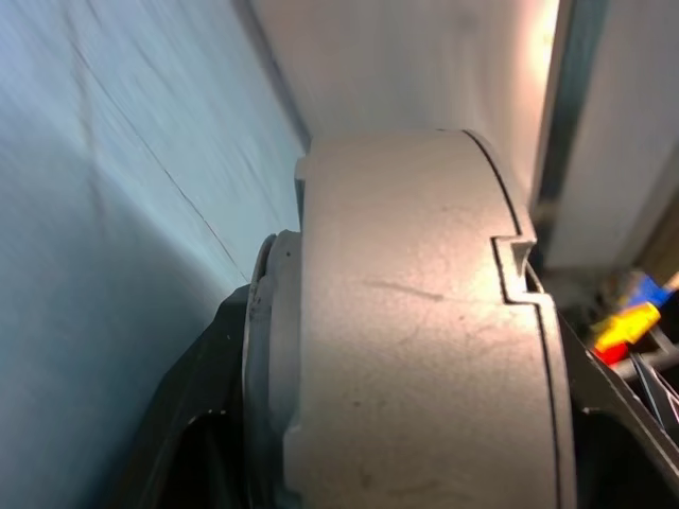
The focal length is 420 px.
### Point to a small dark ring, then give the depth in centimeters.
This photo doesn't show any small dark ring.

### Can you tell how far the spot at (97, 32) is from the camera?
Looking through the camera, the spot at (97, 32) is about 11.0 cm away.

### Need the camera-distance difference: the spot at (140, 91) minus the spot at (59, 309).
The additional distance from the camera to the spot at (140, 91), beyond the spot at (59, 309), is 5.7 cm.

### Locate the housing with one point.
(414, 339)

